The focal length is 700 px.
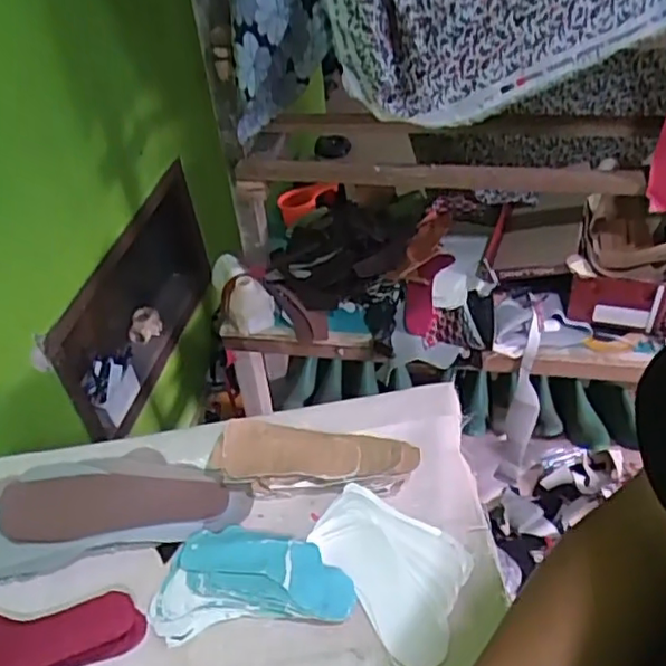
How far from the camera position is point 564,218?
117.0cm

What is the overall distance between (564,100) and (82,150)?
0.880 metres

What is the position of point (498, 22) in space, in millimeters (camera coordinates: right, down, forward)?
(208, -388, 880)

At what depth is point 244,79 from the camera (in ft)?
3.305

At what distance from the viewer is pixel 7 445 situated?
1153 millimetres

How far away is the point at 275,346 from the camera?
119.3 cm

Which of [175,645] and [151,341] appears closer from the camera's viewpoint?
[175,645]

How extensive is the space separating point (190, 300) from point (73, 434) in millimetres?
567

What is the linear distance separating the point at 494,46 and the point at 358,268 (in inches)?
16.45

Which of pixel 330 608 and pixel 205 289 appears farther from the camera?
pixel 205 289

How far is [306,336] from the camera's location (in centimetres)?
118.5

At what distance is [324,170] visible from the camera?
1.095m

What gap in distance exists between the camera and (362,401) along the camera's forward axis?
913 mm

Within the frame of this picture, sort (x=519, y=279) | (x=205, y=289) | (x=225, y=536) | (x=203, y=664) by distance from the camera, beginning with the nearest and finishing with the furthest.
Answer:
(x=203, y=664), (x=225, y=536), (x=519, y=279), (x=205, y=289)

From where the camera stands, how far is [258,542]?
76.5 cm

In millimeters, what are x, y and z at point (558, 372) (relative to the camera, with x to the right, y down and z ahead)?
(365, 64, 1135)

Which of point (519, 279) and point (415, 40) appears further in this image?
point (519, 279)

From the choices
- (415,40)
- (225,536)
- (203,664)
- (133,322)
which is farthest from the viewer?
(133,322)

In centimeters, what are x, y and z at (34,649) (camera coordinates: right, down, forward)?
(-29.4, 31.1, 69.0)

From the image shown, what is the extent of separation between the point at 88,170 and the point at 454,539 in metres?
1.009

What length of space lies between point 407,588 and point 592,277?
1.888 ft

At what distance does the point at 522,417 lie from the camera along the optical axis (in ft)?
4.020

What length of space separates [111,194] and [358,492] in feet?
3.069
